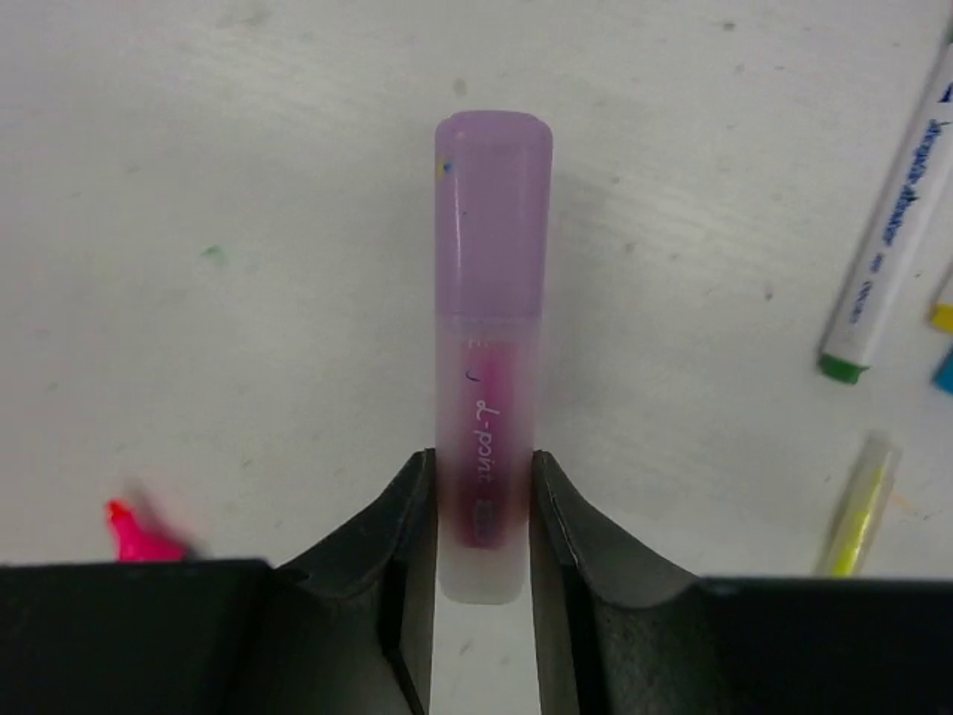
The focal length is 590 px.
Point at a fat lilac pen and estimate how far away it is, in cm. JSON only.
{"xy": [495, 155], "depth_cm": 11.4}
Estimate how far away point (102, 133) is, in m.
0.159
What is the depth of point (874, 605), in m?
0.032
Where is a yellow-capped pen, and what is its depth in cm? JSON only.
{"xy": [871, 483], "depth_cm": 17.7}
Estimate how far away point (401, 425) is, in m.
0.179
